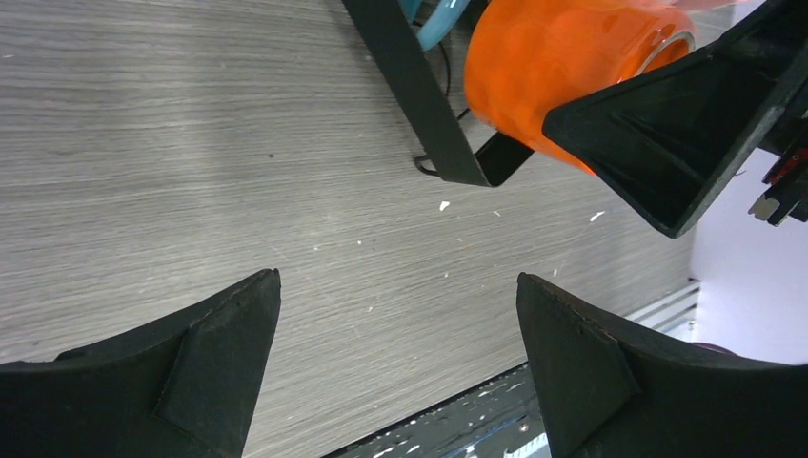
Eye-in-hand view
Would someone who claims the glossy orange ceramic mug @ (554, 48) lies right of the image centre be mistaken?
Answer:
no
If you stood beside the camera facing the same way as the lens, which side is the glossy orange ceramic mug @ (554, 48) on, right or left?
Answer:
right
